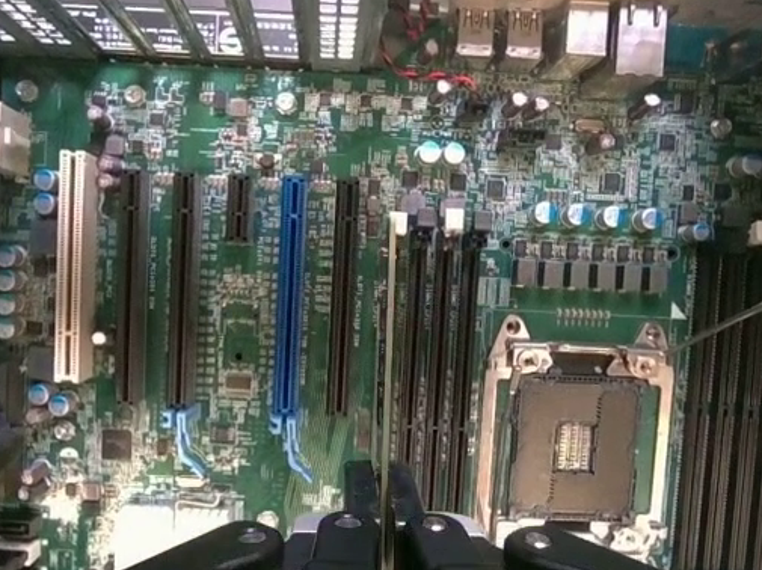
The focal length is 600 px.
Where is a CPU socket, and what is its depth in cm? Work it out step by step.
Position in the image: (574, 447)
Edges: (482, 426), (668, 436)
Size in pixels = √((668 − 482)² + (436 − 426)²) = 186 px
Physical size ≈ 7.6 cm
Distance from the camera = focal length × physical size ÷ size in pixels = 600 × 7.6 ÷ 186 = 24.5 cm
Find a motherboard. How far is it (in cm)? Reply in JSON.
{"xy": [225, 356], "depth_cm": 23.3}
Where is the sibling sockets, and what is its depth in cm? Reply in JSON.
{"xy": [468, 377], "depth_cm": 22.9}
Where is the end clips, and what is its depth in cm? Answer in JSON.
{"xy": [423, 219], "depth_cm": 21.1}
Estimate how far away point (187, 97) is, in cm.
22.6
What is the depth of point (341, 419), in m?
0.234
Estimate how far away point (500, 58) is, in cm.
21.6
